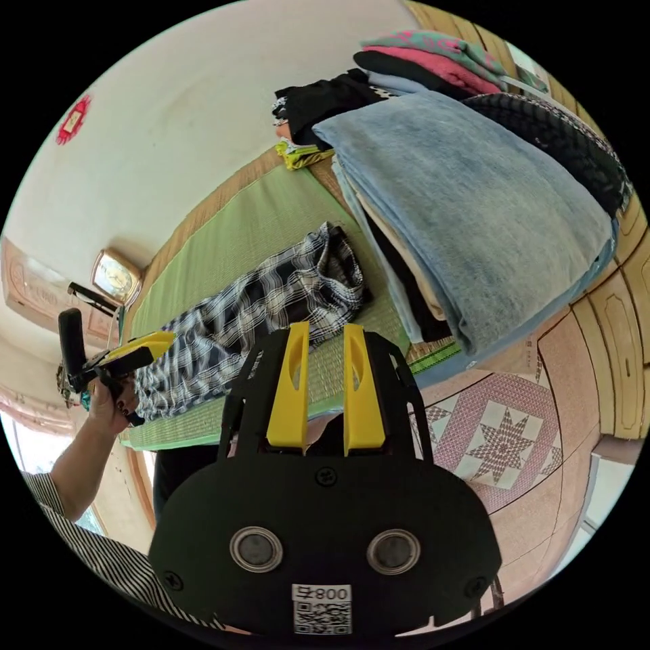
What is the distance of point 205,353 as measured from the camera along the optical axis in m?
0.353

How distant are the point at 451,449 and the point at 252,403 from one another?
954 millimetres

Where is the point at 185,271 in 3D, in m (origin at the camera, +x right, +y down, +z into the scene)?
(-0.475, -0.200, 0.511)

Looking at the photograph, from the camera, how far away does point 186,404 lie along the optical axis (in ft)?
1.078

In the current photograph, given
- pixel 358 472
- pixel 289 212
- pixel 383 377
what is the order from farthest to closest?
pixel 289 212 > pixel 383 377 > pixel 358 472

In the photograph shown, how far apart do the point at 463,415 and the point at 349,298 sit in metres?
0.815

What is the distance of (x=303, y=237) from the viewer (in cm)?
34.6

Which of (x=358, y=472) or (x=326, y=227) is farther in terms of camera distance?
(x=326, y=227)

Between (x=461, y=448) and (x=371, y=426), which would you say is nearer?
(x=371, y=426)

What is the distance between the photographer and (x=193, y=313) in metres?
0.403

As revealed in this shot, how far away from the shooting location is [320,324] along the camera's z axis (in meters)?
0.271

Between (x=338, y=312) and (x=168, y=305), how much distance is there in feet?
2.006

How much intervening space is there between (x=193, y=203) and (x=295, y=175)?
65.9cm

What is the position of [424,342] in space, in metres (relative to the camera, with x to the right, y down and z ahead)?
(0.121, 0.015, 0.223)

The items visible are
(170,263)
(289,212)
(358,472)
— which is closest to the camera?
(358,472)

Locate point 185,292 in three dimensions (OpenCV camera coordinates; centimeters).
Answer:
(-42.6, -11.7, 46.8)

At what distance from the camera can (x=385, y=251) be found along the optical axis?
0.247 meters

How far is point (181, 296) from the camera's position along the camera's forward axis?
473mm

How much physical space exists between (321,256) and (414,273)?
0.484 ft

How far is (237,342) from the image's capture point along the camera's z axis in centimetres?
32.7

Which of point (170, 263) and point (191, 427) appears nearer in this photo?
point (191, 427)

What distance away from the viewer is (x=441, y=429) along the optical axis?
2.256 ft

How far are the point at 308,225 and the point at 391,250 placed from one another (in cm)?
20.0
